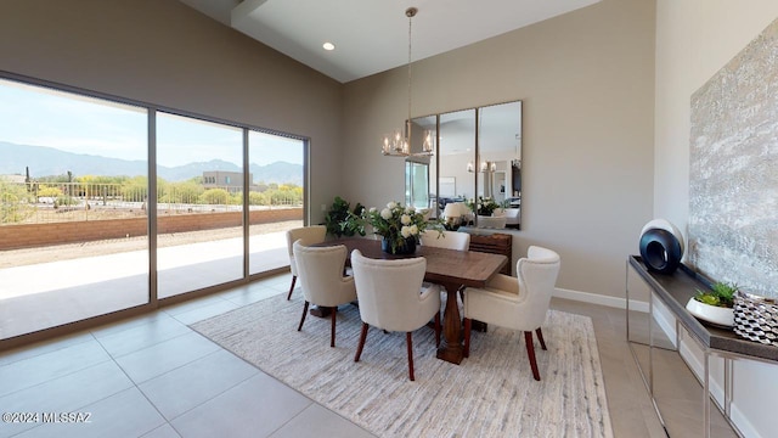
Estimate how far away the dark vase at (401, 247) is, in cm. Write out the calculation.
Edge pixels: (381, 246), (416, 246)
Real span ≈ 36.4 cm
Apparent span = 416 − 381 = 35 px
Focal length ≈ 290 px
Depth = focal length × real span / apparent span = 290 × 36.4 / 35 = 301.6 cm
